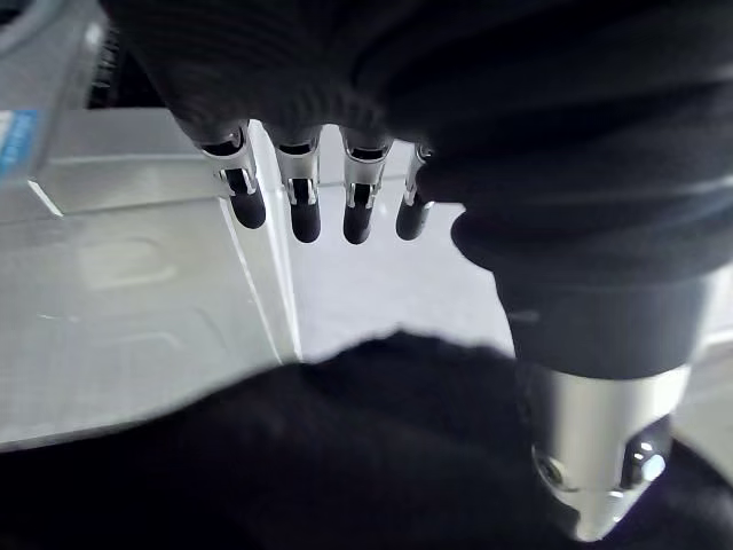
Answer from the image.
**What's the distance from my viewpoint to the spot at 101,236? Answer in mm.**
241

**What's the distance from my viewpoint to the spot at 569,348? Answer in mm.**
61

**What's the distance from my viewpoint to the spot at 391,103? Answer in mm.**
59

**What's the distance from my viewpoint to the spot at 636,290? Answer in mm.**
51

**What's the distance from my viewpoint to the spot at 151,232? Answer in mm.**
248

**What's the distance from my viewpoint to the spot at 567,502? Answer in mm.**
76

